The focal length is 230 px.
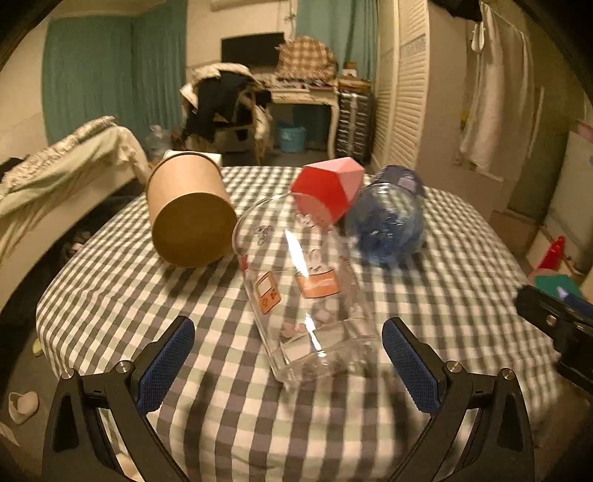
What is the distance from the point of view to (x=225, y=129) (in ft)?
4.999

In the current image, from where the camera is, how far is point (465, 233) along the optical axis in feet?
0.779

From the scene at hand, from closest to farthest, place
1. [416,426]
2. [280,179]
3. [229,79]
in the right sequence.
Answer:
[416,426], [280,179], [229,79]

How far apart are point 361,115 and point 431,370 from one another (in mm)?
2214

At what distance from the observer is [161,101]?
2310 mm

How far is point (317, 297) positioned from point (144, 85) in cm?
383.0

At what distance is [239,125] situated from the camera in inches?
59.85

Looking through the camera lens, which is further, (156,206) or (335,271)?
(156,206)

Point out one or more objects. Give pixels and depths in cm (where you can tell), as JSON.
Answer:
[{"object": "brown paper cup", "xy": [189, 214], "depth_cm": 15.8}, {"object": "clear glass cup", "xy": [303, 286]}, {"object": "blue plastic bottle", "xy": [388, 218], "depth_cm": 17.2}, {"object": "red-pink faceted cup", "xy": [327, 189], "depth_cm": 22.0}, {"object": "checked tablecloth", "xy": [148, 296], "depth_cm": 16.4}]

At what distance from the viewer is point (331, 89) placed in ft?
5.381

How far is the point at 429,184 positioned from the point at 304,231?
1144 millimetres

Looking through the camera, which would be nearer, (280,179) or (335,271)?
(335,271)

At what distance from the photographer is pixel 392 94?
4.238 feet

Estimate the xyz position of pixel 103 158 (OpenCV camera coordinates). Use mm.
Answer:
(-1014, -528, 864)

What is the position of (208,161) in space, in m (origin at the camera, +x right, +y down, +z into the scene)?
(-0.081, -0.094, 0.210)

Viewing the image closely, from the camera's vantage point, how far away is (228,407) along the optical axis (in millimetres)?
104

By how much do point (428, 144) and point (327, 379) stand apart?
1.128m

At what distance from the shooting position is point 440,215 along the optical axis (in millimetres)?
274
